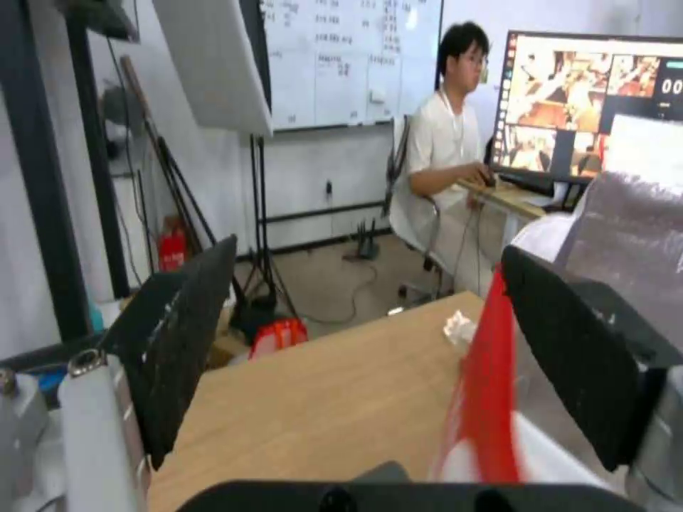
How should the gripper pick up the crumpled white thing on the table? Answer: Close the jaws gently around it, since it looks light and soft.
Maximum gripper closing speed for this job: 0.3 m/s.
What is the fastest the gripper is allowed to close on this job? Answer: The gripper may close at up to 0.3 m/s.
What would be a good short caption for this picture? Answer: Gripper's view of a busy robotics workspace
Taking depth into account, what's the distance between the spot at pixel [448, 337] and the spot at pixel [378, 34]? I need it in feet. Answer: I'd say 8.3 feet.
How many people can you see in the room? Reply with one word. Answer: One
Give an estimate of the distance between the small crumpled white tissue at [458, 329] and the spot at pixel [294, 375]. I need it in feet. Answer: Around 1.0 feet, point to point.
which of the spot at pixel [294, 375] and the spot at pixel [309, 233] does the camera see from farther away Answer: The spot at pixel [309, 233].
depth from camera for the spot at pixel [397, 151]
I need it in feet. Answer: It's roughly 6.8 feet from the lens.
